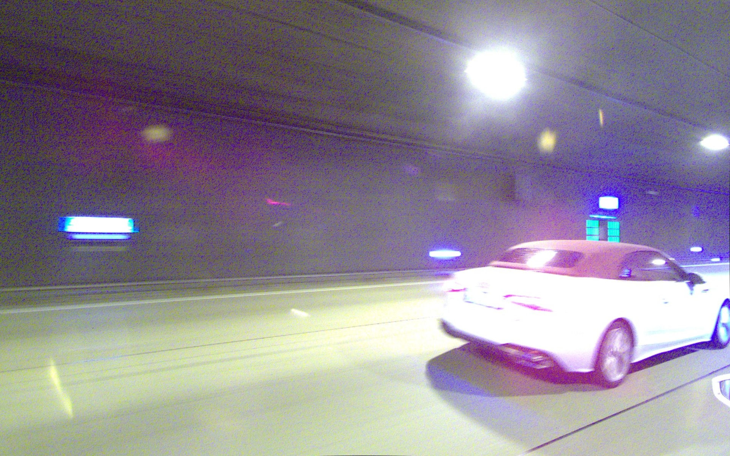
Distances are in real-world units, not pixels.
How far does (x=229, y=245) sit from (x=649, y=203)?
73.8 ft

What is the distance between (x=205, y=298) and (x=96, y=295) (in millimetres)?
2105

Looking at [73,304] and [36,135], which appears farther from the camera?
[36,135]

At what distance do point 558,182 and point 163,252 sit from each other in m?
15.9

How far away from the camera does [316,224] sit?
1109 cm

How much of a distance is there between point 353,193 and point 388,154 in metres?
1.85

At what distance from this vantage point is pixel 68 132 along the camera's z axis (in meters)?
8.15

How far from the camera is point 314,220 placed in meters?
11.1

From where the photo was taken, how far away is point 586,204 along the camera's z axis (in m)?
18.0

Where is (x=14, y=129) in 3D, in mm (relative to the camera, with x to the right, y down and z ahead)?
(-7258, -1993, 7686)

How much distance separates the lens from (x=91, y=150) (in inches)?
328

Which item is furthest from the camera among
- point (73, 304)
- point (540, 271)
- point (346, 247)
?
point (346, 247)

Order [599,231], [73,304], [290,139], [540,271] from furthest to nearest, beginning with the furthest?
[599,231] > [290,139] > [73,304] > [540,271]

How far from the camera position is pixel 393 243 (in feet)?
40.7

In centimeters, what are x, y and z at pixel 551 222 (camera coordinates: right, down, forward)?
(816, -35, 1667)

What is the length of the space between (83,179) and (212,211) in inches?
108

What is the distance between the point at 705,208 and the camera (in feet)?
79.9

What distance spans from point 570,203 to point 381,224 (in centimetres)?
1052

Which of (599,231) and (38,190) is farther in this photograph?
(599,231)

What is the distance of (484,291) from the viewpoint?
10.1ft

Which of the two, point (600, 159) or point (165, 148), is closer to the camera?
point (165, 148)

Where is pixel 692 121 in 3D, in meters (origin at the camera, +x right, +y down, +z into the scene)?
(10.44, -3.38, 12.05)

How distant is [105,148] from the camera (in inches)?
333
